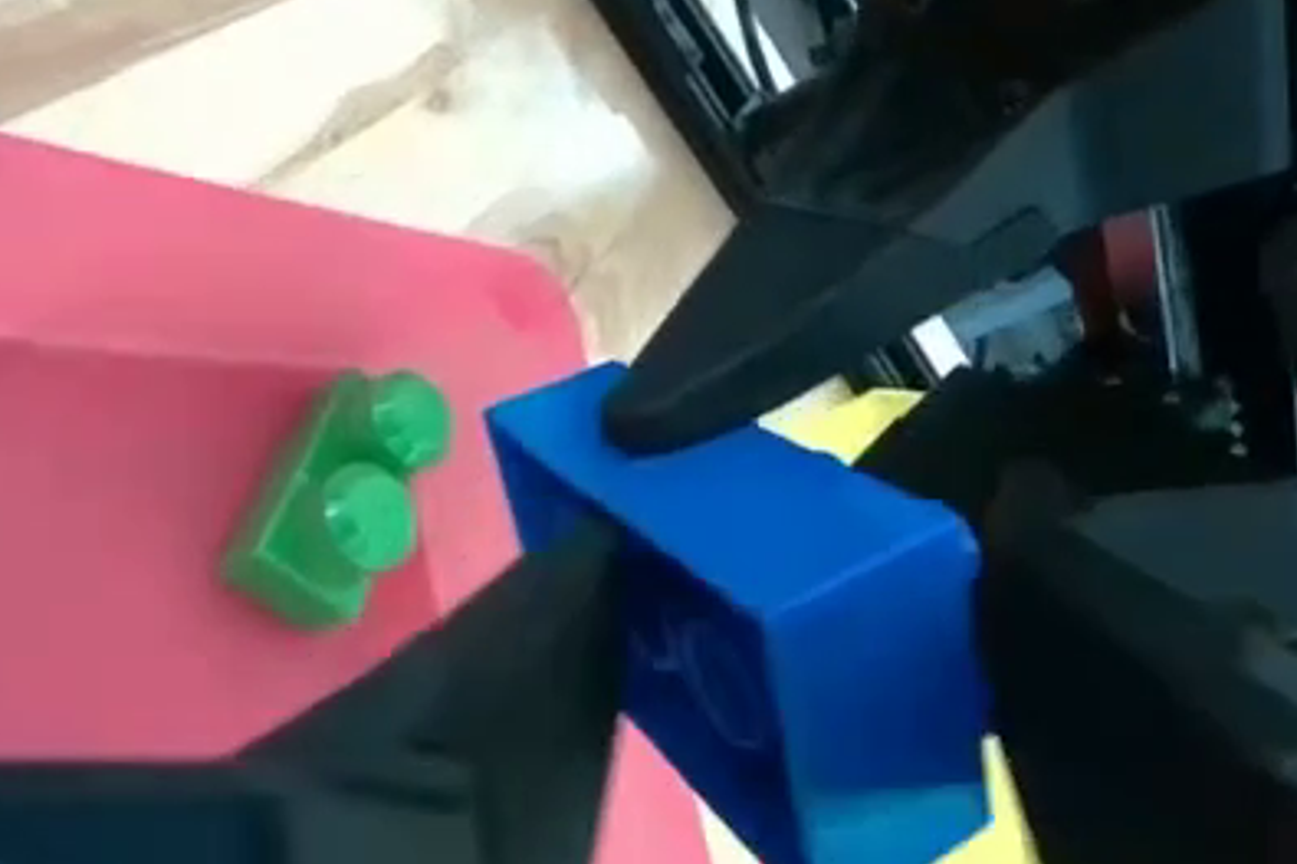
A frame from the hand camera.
To tow the green block at pixel (326, 537) farther from the blue brick at pixel (806, 694), which way should the robot drag it, left or right? left
If sunlight bounced off a mirror at the blue brick at pixel (806, 694) and landed on the green block at pixel (326, 537), which way in the frame would the reflected light travel, left or right? left
With one ping from a sonar on the camera, would it pick up the echo off the blue brick at pixel (806, 694) after the one off the green block at pixel (326, 537)? no
Suppose you list the objects from nearest to farthest relative to the camera. Is the blue brick at pixel (806, 694) listed later than the green block at pixel (326, 537)? no
